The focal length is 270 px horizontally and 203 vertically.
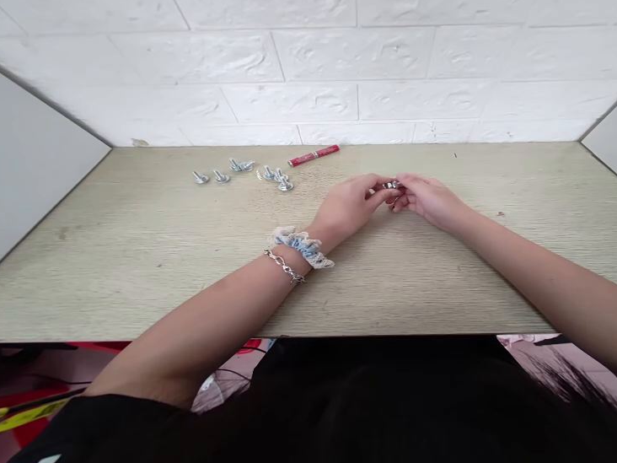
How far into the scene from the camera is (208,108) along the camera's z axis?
450 mm

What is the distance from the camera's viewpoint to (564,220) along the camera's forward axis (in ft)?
0.99

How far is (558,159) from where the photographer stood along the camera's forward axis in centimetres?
37.9

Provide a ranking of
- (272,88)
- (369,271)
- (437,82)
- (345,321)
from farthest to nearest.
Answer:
(272,88)
(437,82)
(369,271)
(345,321)

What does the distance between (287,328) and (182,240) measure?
208 mm

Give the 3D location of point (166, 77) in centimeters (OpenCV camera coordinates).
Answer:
(-19.4, -28.5, 40.5)

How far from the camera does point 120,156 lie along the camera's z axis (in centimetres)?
54.3

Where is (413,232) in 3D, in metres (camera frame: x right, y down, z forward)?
(0.136, 0.003, 0.329)

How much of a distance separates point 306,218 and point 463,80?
34.3 centimetres

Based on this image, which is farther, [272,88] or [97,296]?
[272,88]

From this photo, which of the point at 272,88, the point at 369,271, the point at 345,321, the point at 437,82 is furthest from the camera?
the point at 272,88

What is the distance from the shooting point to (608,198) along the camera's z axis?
31.2 centimetres

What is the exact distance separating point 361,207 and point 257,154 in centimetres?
29.2

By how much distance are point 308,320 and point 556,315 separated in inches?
9.27

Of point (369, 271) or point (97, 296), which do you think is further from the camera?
point (97, 296)

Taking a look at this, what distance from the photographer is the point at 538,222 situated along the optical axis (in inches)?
12.12

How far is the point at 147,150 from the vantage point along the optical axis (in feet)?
1.80

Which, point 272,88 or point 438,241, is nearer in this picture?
point 438,241

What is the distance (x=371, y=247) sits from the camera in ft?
1.06

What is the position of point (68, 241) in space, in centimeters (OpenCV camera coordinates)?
(-31.3, 1.6, 42.6)

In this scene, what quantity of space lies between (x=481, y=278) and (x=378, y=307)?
0.12m

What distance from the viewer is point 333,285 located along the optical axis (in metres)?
0.30

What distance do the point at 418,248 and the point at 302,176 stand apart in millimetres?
237
